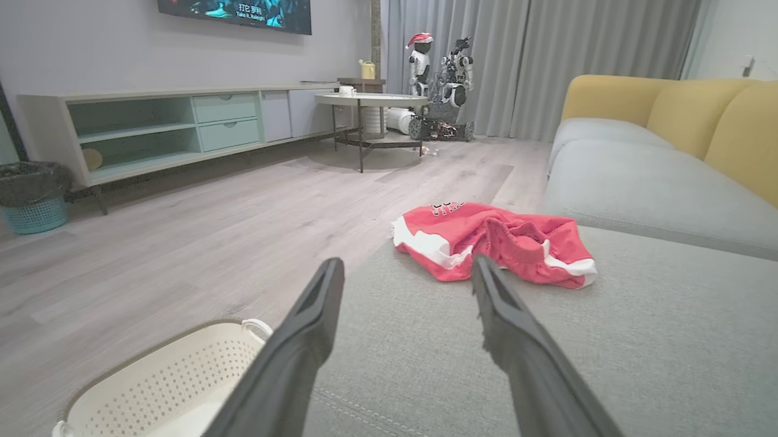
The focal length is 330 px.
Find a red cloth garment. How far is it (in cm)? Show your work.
Pixel: (446, 232)
Edge pixels: (393, 238), (585, 248)
Size in pixels = √((585 − 393)² + (248 − 238)²) = 192 px
Real size ≈ 25.5 cm
Distance from the camera = focal length × real size / size in pixels = 330 × 25.5 / 192 = 43.8 cm
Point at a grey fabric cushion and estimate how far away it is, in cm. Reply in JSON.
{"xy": [644, 190], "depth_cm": 79.5}
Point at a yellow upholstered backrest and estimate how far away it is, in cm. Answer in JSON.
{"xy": [773, 148], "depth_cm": 93.8}
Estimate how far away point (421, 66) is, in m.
3.509
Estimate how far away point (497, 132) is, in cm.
372.1
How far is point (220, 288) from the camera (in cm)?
100.2
